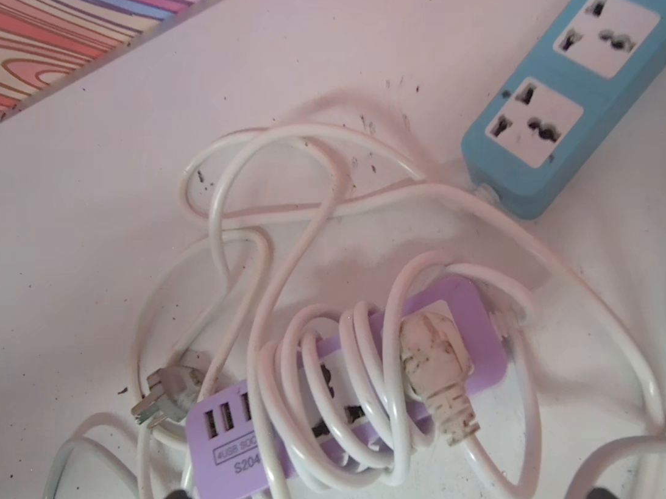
> From the camera's viewpoint, on which side of the purple power strip seen at column 220, row 431 is the plug seen at column 435, row 370 located: right or left?
Options: left | right
right
> Which way should the plug seen at column 435, row 370 be pushed to move it toward the nearest side edge of the photo, left or right?
Options: left | right
right
